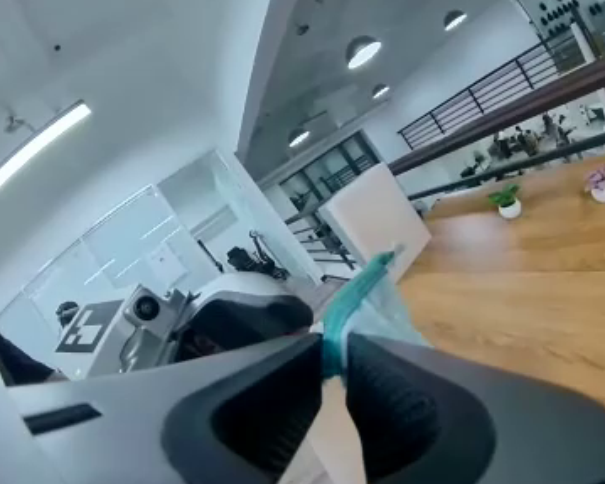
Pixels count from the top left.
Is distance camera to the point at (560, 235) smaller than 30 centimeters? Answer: no
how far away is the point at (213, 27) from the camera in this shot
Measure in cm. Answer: 166.8 centimeters
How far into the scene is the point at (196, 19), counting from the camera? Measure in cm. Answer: 176.0 centimeters
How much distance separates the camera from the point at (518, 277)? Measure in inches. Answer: 16.6 inches
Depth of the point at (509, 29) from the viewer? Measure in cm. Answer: 296.4 centimeters
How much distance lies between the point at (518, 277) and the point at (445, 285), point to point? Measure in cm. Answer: 18.6 centimeters
